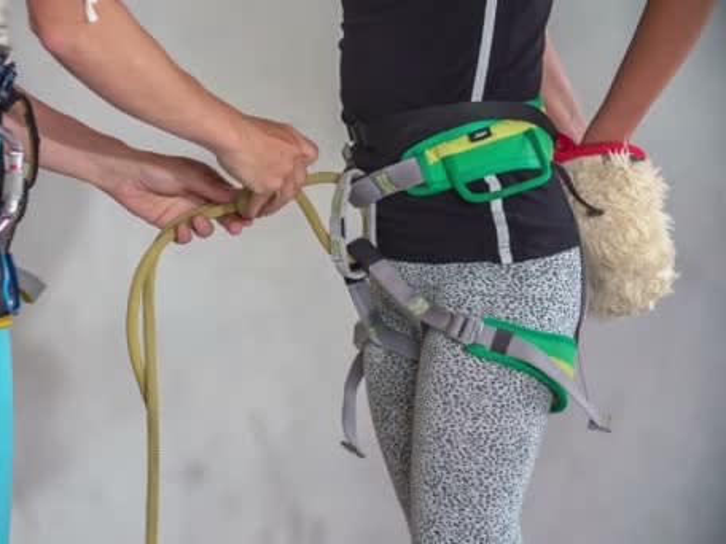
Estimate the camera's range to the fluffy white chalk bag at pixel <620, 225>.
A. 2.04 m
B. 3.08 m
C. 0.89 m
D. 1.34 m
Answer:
D
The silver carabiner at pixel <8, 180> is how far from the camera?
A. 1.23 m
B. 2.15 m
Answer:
A
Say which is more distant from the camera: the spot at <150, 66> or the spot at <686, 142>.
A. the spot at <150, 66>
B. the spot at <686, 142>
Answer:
B
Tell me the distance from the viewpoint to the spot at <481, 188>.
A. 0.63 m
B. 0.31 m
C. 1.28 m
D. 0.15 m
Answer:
C
